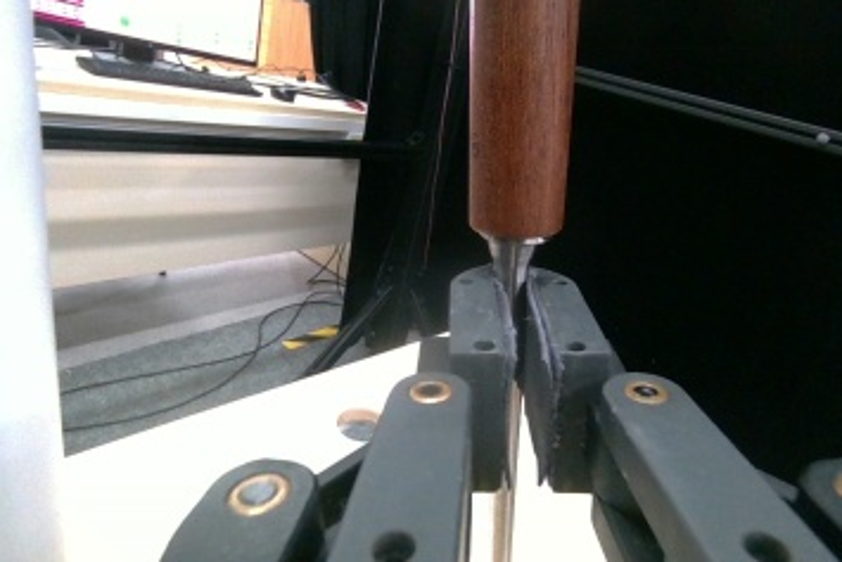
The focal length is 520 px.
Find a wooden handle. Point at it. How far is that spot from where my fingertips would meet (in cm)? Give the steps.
Where the fingertips would meet: at (504, 311), depth: about 11.4 cm
Wooden handle: at (525, 22), depth: about 8.3 cm
Ahead = object depth - fingertip depth = 8.3 - 11.4 = -3.1 cm
Right of the fingertips: about 0.1 cm
Down from the fingertips: about -4.9 cm
Distance = sqrt(ahead^2 + right^2 + down^2) = sqrt((-3.1)^2 + 0.1^2 + (-4.9)^2) = 5.8 cm
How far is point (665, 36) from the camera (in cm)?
110.6
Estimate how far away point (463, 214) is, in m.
1.457
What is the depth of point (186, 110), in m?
1.228
